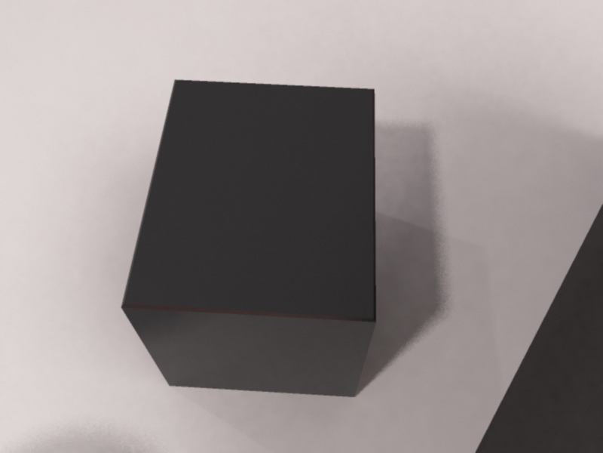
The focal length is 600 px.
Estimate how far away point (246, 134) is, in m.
0.203
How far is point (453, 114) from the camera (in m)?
0.309
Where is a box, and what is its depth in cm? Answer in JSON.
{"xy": [259, 239], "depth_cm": 18.1}
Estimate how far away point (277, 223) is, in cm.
18.4
